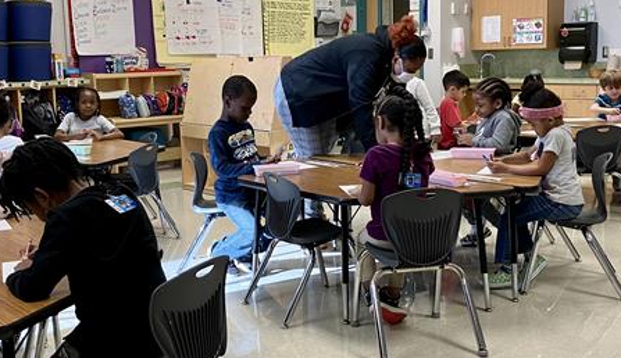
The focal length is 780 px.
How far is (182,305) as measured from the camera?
6.89ft

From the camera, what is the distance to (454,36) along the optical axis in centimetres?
975

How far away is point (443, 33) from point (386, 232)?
690 centimetres

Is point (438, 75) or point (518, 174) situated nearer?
point (518, 174)

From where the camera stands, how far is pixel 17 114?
7.48 metres

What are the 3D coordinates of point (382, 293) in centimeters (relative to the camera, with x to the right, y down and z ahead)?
(35, 56, 383)

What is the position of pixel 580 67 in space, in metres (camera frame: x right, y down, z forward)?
(3.11, -1.29, 9.11)

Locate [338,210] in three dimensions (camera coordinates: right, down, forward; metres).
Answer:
(0.15, 0.17, 4.37)

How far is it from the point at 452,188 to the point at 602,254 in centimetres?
103

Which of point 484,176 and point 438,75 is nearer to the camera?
point 484,176

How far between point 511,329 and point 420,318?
44cm

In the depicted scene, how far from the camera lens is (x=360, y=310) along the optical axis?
402 centimetres

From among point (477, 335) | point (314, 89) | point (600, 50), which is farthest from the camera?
point (600, 50)

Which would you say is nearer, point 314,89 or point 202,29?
point 314,89

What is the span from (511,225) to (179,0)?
607 centimetres

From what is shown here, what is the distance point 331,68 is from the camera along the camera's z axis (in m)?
4.53

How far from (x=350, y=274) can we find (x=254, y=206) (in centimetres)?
75

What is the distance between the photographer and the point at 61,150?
2.21m

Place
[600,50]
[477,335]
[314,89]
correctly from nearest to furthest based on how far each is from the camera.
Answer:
[477,335] → [314,89] → [600,50]

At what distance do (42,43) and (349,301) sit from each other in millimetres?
5027

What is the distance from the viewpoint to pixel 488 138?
4.86 metres

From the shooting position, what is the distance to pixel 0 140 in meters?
4.28

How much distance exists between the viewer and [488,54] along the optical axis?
1007cm
